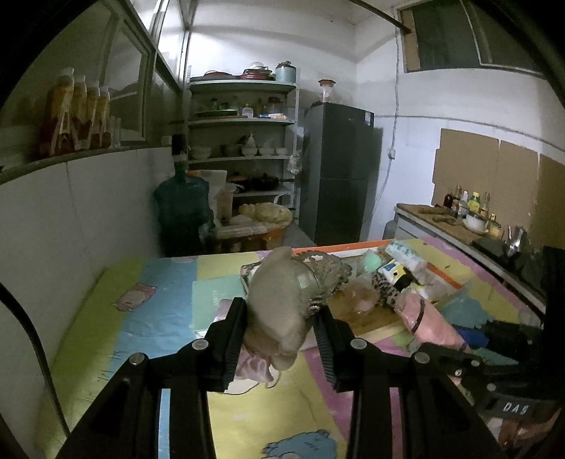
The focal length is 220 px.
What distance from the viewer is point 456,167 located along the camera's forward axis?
114.6 cm

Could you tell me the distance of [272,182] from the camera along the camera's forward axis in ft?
6.777

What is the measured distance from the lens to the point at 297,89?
1.610 m

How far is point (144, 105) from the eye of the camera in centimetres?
79.8

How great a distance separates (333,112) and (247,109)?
837 mm

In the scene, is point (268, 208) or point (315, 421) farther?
point (268, 208)

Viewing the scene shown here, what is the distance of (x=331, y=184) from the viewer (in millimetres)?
1964

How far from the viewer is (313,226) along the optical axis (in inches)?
85.13

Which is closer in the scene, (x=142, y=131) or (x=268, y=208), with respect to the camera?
(x=142, y=131)

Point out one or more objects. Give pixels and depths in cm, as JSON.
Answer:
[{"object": "play mat", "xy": [141, 317], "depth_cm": 27.4}, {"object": "pouch", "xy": [427, 317], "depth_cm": 13.0}, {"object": "beige soft toy", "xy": [279, 299], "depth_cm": 9.8}]

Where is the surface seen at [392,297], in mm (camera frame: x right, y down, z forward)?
(179, 81, 305)

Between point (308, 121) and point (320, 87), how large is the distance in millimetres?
605

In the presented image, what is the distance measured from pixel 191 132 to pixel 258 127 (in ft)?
2.231

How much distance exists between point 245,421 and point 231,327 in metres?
0.156

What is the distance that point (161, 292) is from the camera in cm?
33.4

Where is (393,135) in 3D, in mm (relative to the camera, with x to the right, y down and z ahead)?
(1140, -1111, 1755)

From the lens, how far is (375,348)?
2.84 inches

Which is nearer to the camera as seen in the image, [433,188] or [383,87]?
[433,188]
